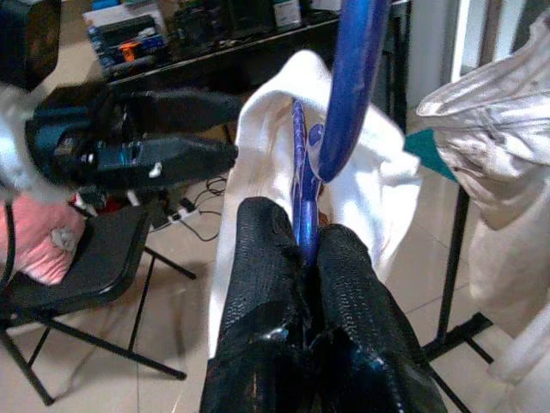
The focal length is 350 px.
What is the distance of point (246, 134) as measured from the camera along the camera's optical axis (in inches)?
6.68

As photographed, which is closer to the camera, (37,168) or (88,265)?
(37,168)

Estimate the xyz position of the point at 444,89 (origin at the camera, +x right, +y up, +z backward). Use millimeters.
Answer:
(251, 170, -508)

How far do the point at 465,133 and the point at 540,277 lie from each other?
198 mm

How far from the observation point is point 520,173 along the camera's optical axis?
362mm

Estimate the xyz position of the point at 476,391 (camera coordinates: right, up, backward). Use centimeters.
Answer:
(47.4, -44.3, -80.9)

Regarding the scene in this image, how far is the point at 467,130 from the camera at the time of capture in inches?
16.22

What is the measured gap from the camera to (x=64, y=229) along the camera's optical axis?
90.3cm

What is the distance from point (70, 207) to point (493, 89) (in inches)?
40.14

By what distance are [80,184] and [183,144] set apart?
0.07 m

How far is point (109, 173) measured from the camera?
17.8 centimetres

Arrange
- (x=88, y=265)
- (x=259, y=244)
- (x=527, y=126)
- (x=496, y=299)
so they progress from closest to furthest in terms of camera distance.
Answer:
(x=259, y=244) → (x=527, y=126) → (x=496, y=299) → (x=88, y=265)

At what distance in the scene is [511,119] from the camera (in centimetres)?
34.9

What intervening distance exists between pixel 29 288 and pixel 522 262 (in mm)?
1071

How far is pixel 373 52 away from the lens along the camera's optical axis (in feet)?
0.18

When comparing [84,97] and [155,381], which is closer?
[84,97]

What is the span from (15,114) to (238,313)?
18.7 cm

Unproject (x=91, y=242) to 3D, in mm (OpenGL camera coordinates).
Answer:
(-530, -110, -979)

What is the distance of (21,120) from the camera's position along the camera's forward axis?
17.8 cm

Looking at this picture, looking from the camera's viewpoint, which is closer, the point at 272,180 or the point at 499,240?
the point at 272,180

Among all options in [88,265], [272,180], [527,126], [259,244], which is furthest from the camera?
[88,265]

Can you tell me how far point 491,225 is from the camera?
0.45 m

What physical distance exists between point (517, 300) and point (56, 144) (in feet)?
1.74
